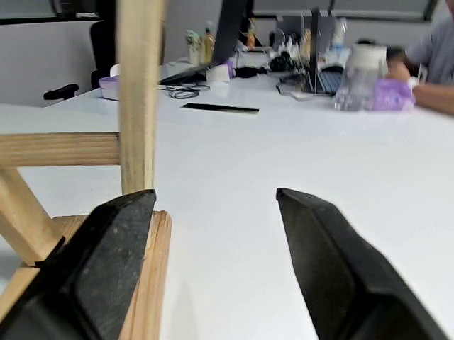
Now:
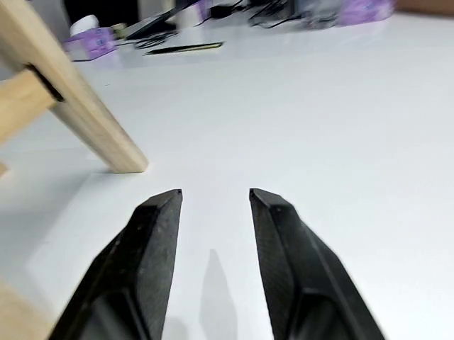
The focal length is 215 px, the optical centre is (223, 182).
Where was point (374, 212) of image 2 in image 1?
out of view
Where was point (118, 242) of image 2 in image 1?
on the gripper
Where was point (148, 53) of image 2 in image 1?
[185, 106]
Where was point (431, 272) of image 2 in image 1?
out of view
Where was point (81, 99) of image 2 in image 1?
moved
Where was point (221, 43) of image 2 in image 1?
[257, 110]
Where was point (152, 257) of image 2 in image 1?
on the gripper
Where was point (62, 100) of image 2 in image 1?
moved
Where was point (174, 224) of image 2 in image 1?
on the gripper
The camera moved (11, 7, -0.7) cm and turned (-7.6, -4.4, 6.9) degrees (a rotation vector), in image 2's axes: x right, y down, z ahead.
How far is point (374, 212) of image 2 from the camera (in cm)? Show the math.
Same point in image 1: out of view, so can't triangulate
Depth ≈ 16.0 cm
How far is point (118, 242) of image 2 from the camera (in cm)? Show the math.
Same point in image 1: it moves with the camera, so can't triangulate
Depth ≈ 6.4 cm
